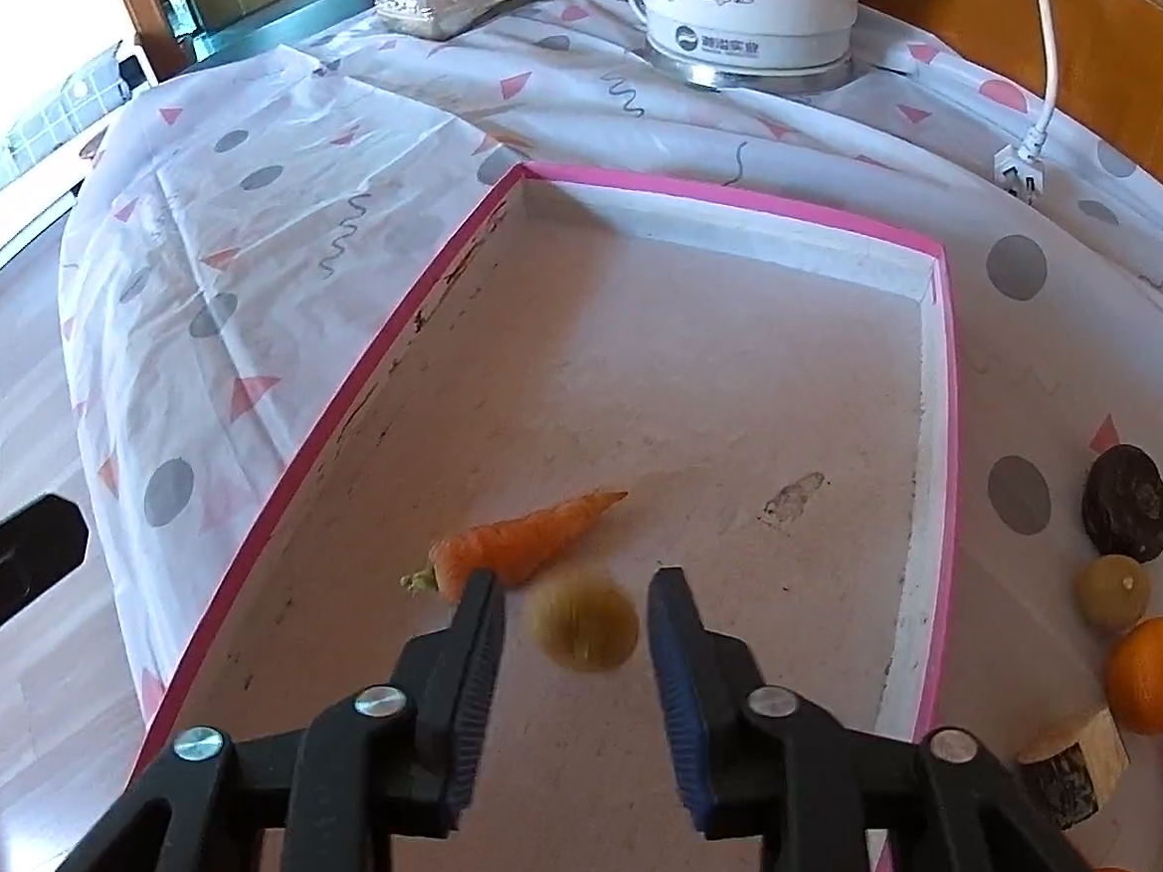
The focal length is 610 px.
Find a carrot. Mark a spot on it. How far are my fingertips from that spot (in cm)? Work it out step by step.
Where the fingertips would meet: at (579, 591), depth ≈ 12.9 cm
Carrot: at (513, 546), depth ≈ 16.8 cm
Ahead = object depth − fingertip depth = 16.8 − 12.9 = 3.9 cm
Right of the fingertips ≈ -1.8 cm
Down from the fingertips ≈ -0.2 cm
Straight-line distance = √(ahead² + right² + down²) = √(3.9² + (-1.8)² + (-0.2)²) = 4.3 cm
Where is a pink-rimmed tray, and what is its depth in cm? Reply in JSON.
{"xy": [739, 358], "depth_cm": 21.7}
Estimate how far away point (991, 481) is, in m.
0.18
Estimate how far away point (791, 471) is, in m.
0.19
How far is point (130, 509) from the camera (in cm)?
21.8
